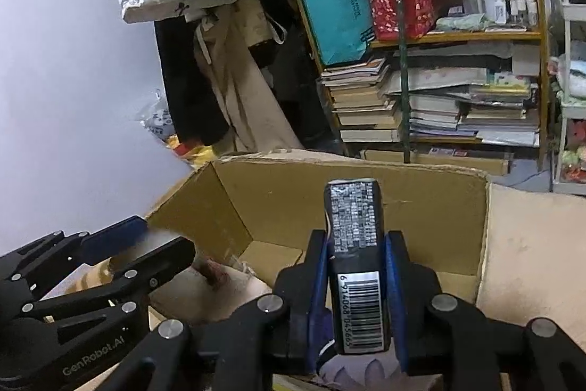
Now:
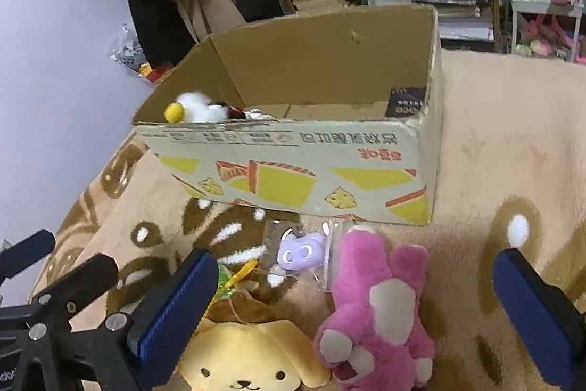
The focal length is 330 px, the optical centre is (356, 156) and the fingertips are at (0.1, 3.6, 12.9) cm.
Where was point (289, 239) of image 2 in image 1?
out of view
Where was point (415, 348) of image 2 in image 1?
out of view
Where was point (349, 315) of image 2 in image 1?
out of view
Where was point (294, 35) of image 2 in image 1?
[311, 180]
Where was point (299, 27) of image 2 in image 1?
[320, 172]
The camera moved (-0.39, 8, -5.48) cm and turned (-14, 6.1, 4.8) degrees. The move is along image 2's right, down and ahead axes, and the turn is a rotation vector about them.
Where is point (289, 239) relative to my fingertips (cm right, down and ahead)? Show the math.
Same point in image 1: out of view, so can't triangulate
Depth by eye ~ 25.1 cm
Right of the camera ~ -5.2 cm
Down from the camera ~ 6.6 cm
Offset = (right, down, depth) - fingertips = (-5.2, 6.6, 25.1) - (0.1, 3.6, 12.9) = (-5.3, 3.0, 12.2) cm
Between the fingers? no
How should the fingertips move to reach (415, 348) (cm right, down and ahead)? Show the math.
Same point in image 1: out of view, so can't triangulate
Depth by eye ~ 17.4 cm
Right of the camera ~ 3.6 cm
Down from the camera ~ 11.7 cm
Offset = (right, down, depth) - fingertips = (3.6, 11.7, 17.4) - (0.1, 3.6, 12.9) = (3.5, 8.1, 4.5) cm
Between the fingers? no
